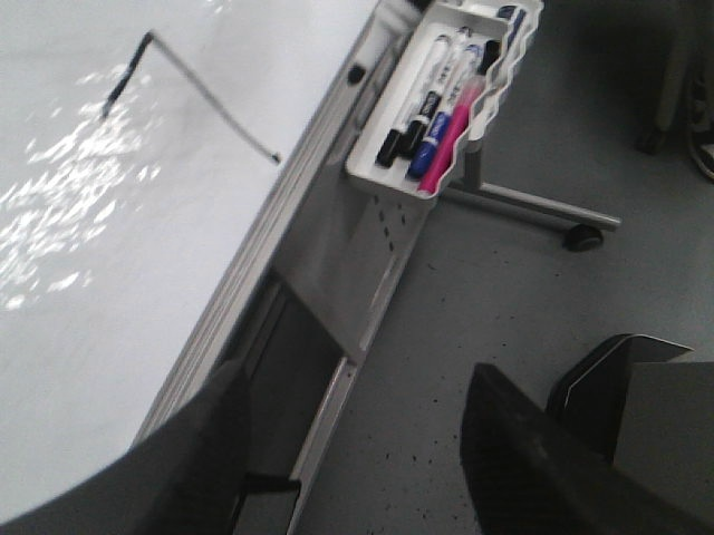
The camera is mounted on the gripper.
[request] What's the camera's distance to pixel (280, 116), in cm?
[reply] Maybe 30.6 cm.
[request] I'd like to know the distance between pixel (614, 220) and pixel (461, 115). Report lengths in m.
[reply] I get 0.671 m.
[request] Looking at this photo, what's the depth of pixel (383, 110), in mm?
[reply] Roughly 490 mm from the viewpoint.
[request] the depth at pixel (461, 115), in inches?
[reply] Its depth is about 19.1 in.
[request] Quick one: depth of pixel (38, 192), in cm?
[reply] That's 23.9 cm.
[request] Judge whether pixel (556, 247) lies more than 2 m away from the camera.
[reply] No
